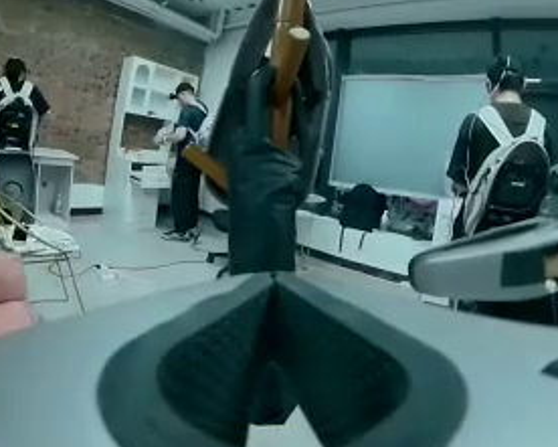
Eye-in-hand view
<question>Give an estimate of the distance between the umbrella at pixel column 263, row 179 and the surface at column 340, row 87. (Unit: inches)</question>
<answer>129.1in.</answer>
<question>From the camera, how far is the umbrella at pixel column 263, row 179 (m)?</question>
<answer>0.253m.</answer>
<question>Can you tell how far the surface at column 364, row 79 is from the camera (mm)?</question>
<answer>2948mm.</answer>
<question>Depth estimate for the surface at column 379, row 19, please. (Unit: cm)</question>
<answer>254.2cm.</answer>
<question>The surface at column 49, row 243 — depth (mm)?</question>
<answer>1229mm.</answer>
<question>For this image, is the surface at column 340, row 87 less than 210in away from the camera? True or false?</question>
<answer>True.</answer>
